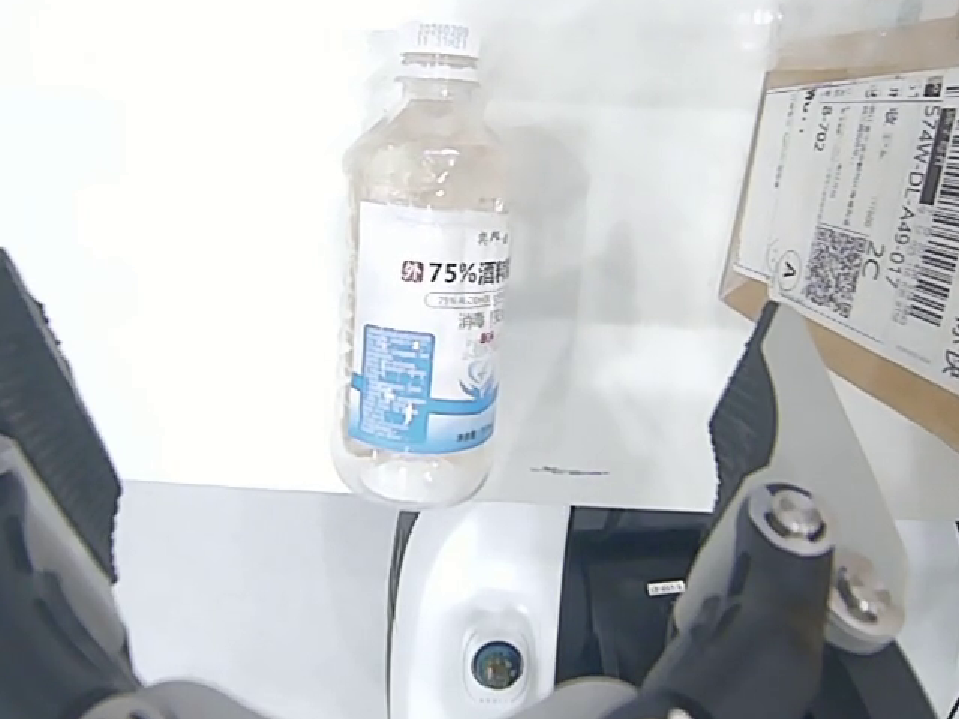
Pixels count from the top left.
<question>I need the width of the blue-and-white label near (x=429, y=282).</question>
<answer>~2.0 inches.</answer>
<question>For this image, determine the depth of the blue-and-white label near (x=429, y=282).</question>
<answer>~9.7 inches.</answer>
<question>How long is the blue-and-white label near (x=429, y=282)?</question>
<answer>~3.4 inches.</answer>
